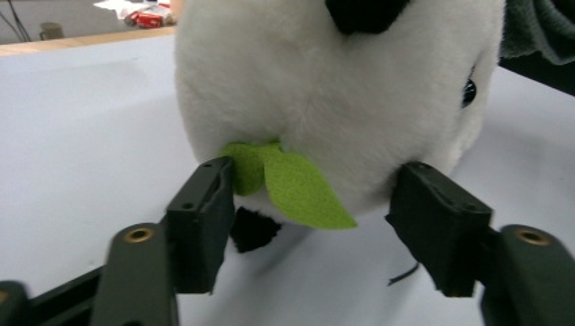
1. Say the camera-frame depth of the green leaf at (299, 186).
11.0 centimetres
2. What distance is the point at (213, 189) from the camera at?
8.2 centimetres
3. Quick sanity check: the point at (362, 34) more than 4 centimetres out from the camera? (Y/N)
Y
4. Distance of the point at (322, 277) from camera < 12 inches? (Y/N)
Y
